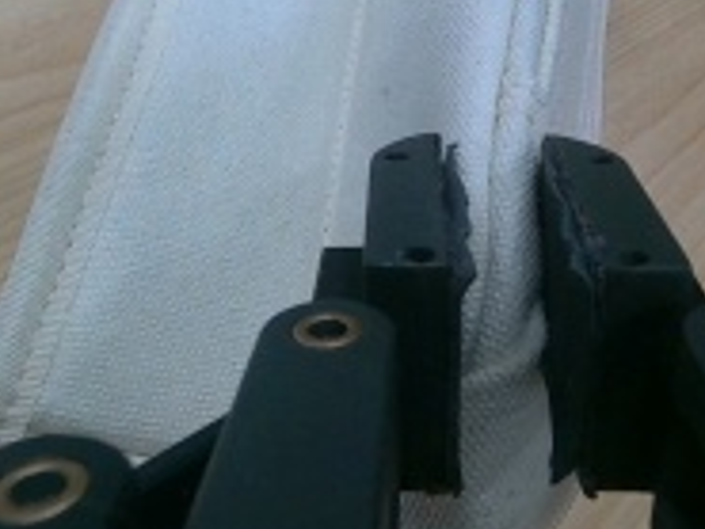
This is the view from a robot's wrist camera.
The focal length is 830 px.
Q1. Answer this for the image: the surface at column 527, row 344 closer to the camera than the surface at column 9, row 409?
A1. yes

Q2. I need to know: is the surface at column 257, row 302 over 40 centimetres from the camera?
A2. no

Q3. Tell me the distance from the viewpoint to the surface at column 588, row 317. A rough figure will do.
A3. 8 centimetres

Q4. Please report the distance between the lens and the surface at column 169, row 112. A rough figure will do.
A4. 17 centimetres

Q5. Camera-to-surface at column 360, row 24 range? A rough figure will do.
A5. 18 centimetres

